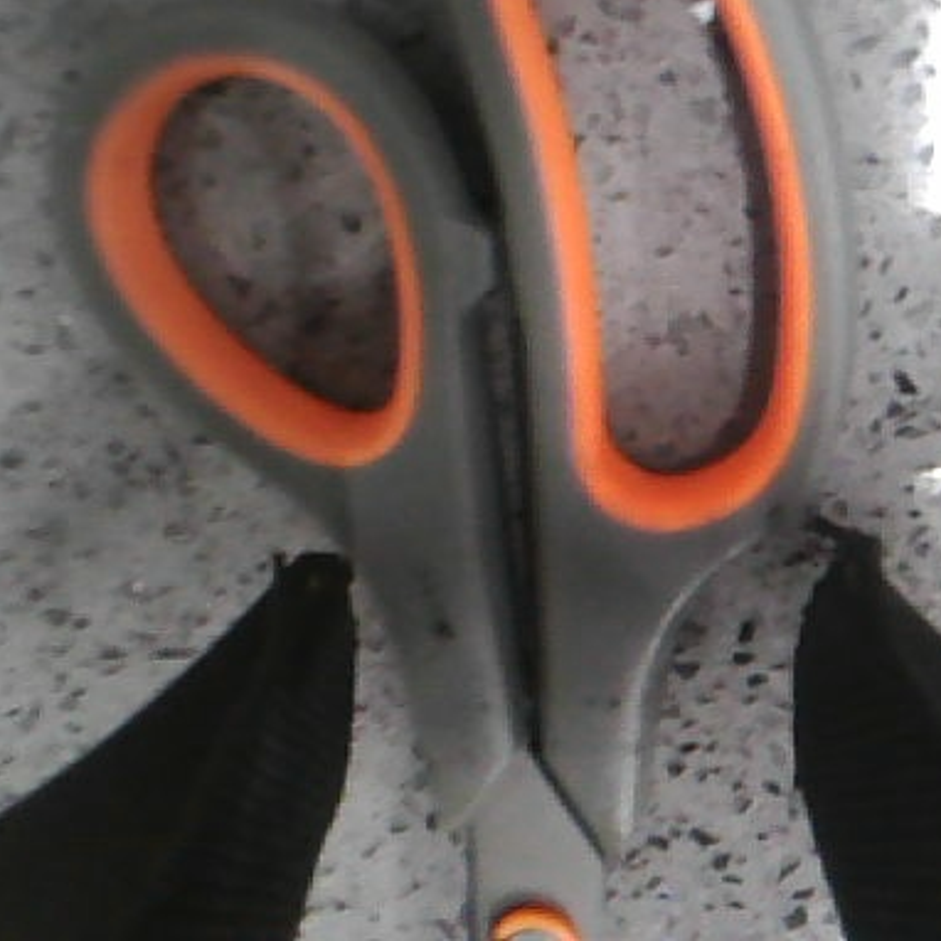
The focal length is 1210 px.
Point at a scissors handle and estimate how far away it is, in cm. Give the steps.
Position in the image: (634, 535)
Endpoints: (525, 346), (848, 306)
Apparent span = √((848 - 525)² + (346 - 306)²) = 325 px
Physical span ≈ 3.2 cm
Distance from the camera = focal length × physical span / apparent span = 1210 × 3.2 / 325 = 11.9 cm
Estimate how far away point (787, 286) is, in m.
0.119
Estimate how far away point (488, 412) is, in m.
0.128
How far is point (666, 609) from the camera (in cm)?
12.8
